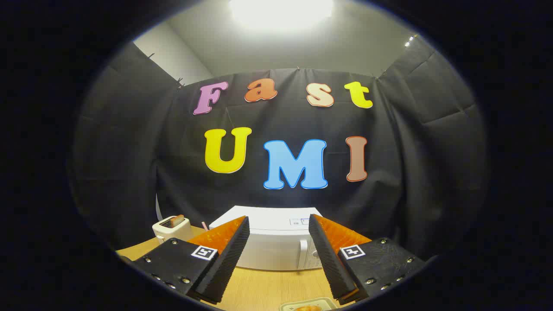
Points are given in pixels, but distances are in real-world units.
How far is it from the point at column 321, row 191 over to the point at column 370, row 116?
657 millimeters
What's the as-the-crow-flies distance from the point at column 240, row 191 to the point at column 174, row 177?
491 millimeters
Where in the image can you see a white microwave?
column 277, row 246
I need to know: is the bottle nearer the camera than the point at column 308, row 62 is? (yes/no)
no bottle visible
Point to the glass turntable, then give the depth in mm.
not in view
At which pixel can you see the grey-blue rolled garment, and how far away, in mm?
no grey-blue rolled garment visible
